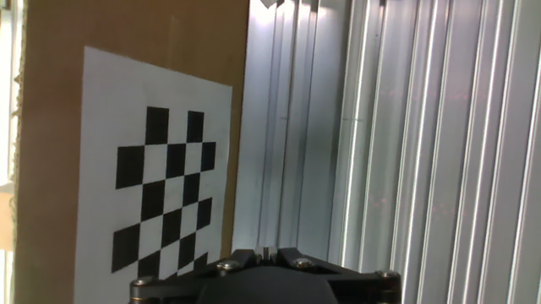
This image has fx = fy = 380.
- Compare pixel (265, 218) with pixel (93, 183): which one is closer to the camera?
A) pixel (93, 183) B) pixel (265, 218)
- A
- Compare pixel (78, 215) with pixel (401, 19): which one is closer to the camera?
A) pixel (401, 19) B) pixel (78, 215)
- B
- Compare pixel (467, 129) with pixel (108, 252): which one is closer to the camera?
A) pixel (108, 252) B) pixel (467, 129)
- A
